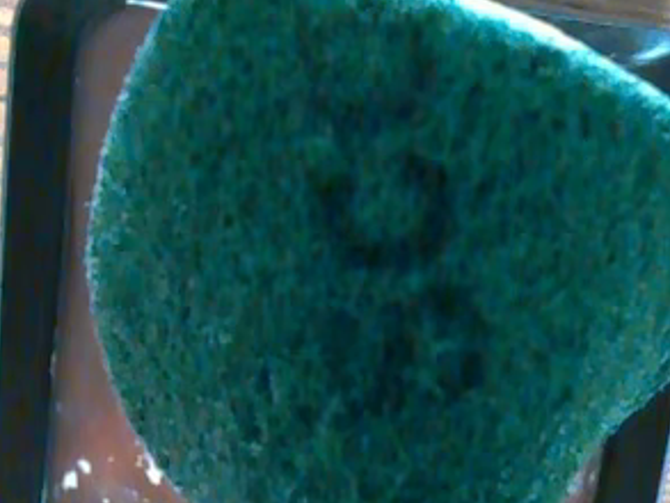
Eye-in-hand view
Going straight from the surface at (x=85, y=3) to the surface at (x=604, y=456) covers 208 mm.
From the viewpoint of this photo, the surface at (x=668, y=435) is 206 mm away.
Comparing the surface at (x=85, y=3) with the surface at (x=604, y=456), the nearer to the camera is the surface at (x=85, y=3).
A straight line from the surface at (x=72, y=483) to the surface at (x=78, y=227) would be 82 mm long.
